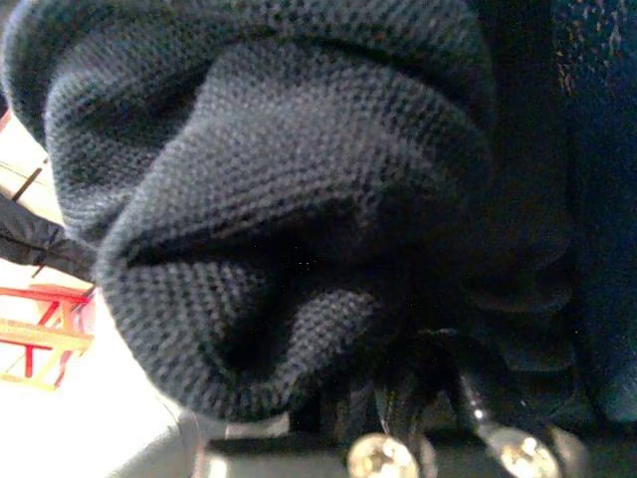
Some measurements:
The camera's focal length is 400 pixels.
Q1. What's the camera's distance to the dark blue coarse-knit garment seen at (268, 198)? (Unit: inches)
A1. ~1.9 in.

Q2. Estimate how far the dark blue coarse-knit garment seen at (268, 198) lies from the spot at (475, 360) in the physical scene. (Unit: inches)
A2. ~1.7 in.

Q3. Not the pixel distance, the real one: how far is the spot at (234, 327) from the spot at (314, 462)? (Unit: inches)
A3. ~0.9 in.

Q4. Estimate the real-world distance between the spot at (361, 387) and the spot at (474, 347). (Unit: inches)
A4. ~0.8 in.

